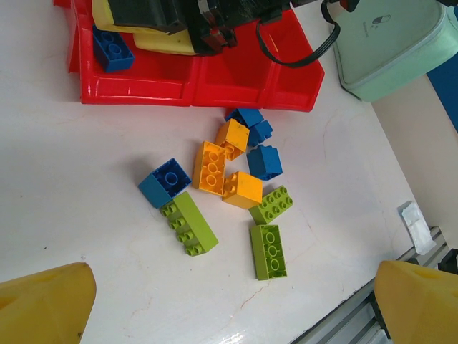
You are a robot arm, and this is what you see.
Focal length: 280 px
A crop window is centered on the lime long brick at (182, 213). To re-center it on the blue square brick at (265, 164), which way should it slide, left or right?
Right.
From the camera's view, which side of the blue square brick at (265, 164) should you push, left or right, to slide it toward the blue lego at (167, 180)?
Right.
